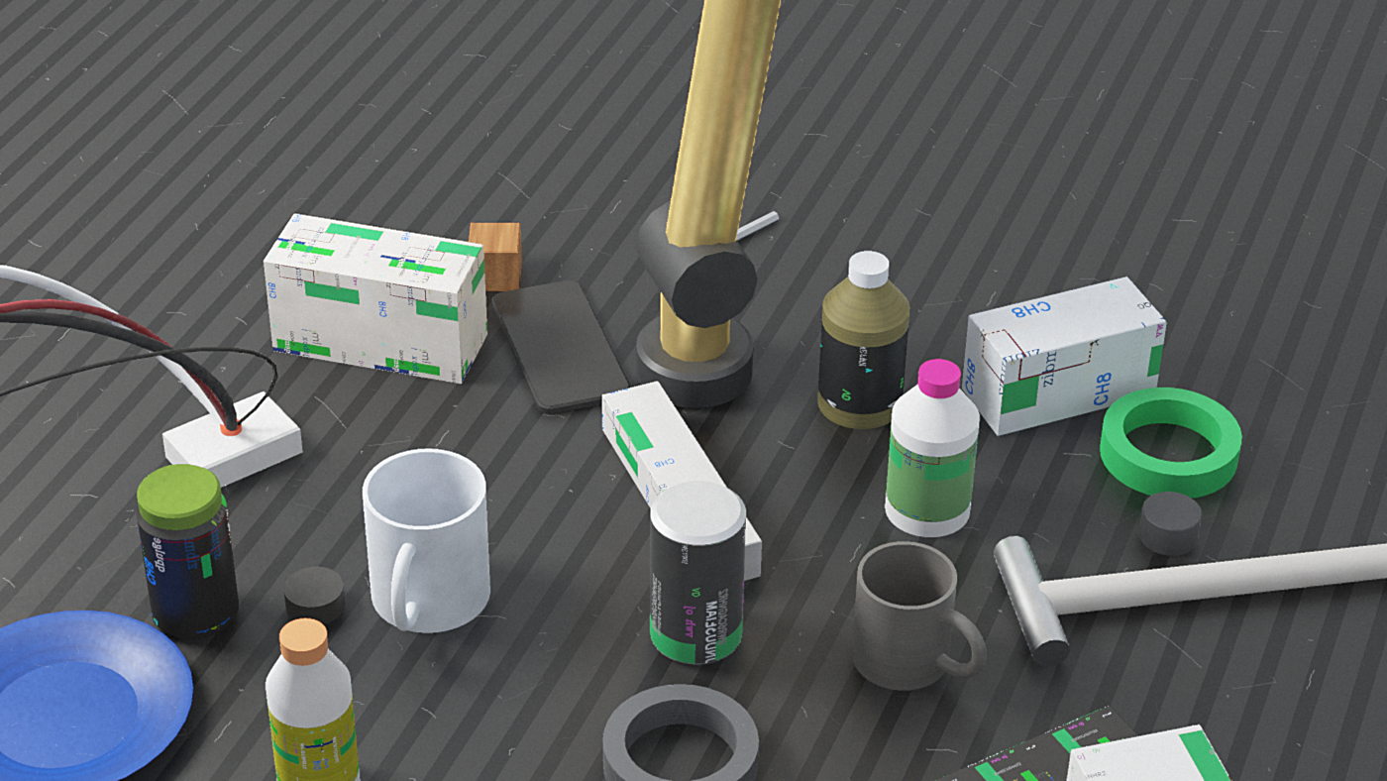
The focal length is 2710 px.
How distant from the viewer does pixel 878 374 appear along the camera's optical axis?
2.095m

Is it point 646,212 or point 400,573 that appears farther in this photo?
point 646,212

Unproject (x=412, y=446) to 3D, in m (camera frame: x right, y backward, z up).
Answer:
(-0.218, -2.104, -0.043)

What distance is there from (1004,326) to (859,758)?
1.365ft

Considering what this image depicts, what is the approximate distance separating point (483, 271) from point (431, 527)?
0.348 m

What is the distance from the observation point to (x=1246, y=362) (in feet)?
7.219

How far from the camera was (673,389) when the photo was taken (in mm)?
2131

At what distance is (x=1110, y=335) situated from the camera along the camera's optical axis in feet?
6.900

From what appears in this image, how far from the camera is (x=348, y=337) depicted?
7.100 feet

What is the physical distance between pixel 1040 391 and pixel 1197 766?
454mm

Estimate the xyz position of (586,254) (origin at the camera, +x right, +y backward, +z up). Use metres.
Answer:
(-0.091, -2.304, 0.116)

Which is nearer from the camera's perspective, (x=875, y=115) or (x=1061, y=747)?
(x=1061, y=747)

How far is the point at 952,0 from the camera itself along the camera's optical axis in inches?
103.87

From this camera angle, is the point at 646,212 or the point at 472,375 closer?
the point at 472,375

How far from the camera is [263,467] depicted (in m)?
2.077

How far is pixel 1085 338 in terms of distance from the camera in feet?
6.887

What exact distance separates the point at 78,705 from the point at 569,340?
0.525m
